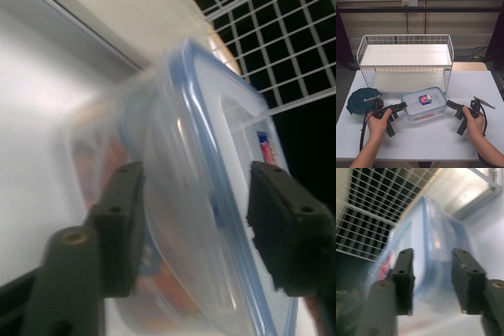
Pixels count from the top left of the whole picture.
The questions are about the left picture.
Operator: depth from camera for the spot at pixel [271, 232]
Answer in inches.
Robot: 3.4 in
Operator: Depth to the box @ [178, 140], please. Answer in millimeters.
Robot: 97 mm
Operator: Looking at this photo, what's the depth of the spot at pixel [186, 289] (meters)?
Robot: 0.106 m
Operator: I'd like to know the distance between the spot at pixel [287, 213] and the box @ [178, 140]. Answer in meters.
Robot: 0.039 m
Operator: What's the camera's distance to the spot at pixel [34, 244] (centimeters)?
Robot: 11.6 cm
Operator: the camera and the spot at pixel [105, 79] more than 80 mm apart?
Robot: yep
